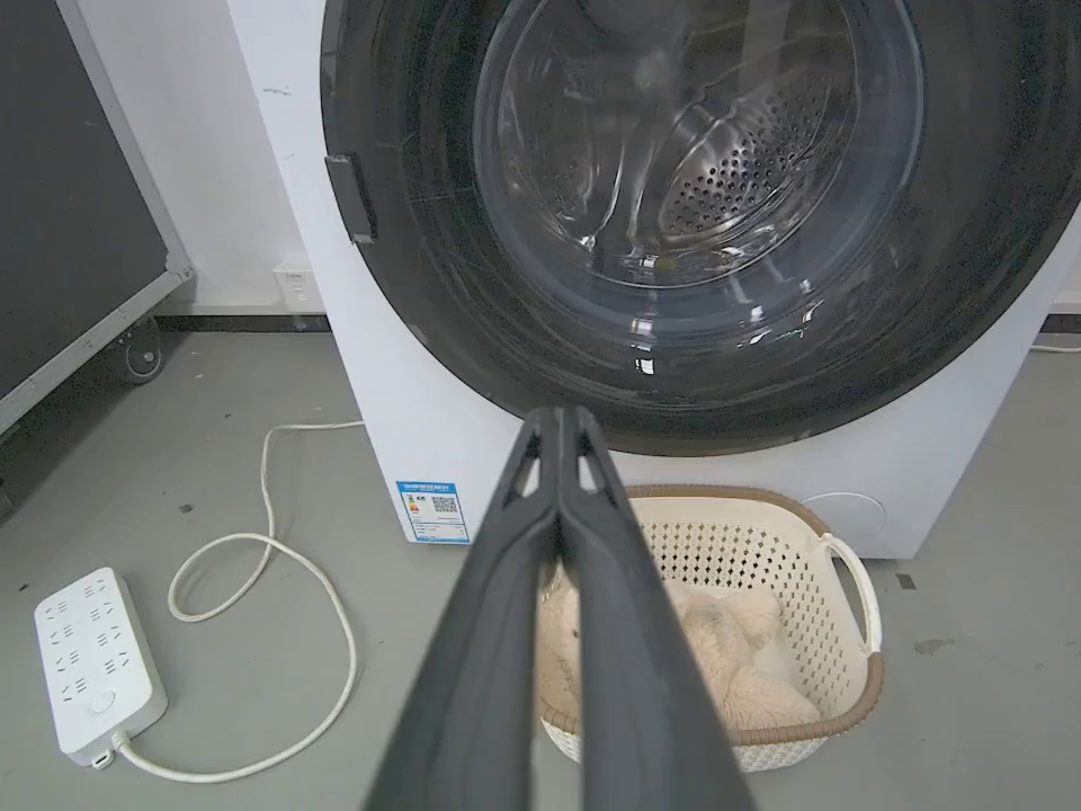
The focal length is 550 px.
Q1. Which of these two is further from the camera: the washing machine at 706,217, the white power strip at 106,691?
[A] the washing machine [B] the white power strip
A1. [B] the white power strip

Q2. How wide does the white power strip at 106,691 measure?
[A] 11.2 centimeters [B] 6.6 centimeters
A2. [A] 11.2 centimeters

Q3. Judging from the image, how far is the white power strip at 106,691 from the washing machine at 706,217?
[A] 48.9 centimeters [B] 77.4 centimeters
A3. [B] 77.4 centimeters

